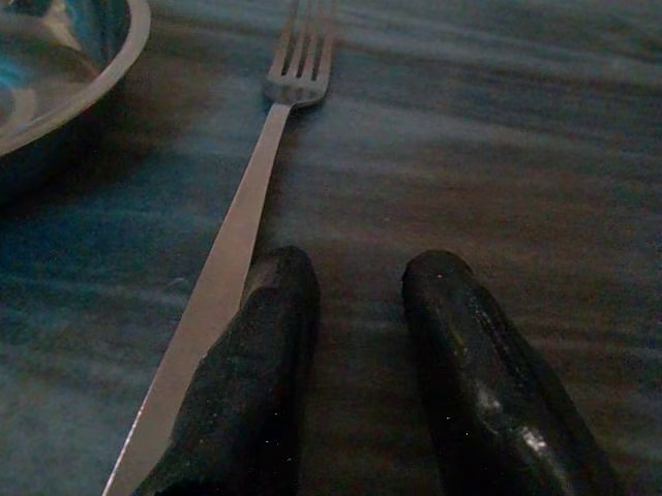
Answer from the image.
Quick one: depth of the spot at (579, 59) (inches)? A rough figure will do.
7 inches
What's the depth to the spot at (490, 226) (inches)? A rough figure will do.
5 inches
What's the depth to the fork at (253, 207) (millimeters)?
113 millimeters
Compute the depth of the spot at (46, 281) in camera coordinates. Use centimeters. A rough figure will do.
10 centimeters
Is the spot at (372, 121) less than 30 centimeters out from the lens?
yes
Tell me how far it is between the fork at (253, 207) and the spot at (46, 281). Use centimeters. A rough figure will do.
5 centimeters
